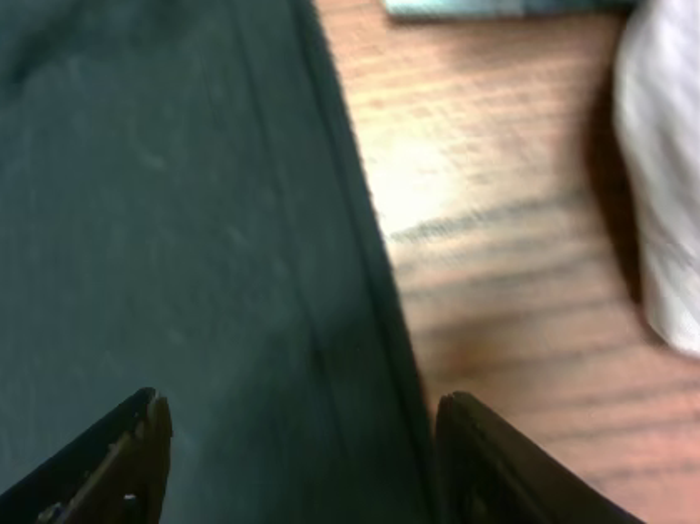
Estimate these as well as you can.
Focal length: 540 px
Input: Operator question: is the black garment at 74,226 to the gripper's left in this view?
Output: yes
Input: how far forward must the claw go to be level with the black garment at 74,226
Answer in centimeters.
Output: 7
